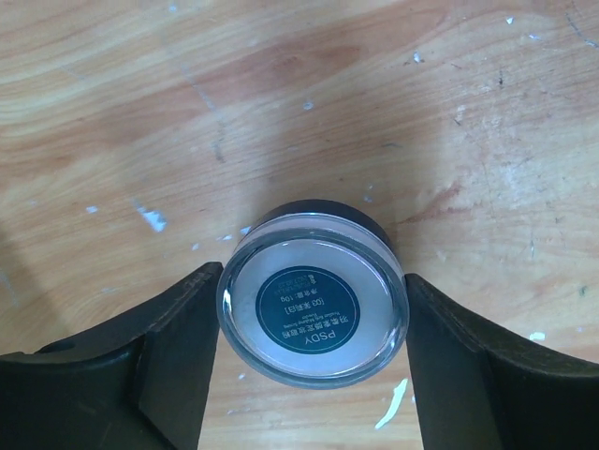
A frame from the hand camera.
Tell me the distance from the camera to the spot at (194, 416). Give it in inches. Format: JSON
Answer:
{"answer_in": 4.4}
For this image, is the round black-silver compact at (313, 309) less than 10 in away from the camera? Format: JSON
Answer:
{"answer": true}
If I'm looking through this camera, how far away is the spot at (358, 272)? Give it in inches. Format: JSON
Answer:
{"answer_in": 4.9}
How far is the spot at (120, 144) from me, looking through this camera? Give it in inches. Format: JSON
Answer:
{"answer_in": 6.4}
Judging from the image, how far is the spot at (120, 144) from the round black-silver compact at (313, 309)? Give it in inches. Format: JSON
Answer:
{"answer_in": 4.0}
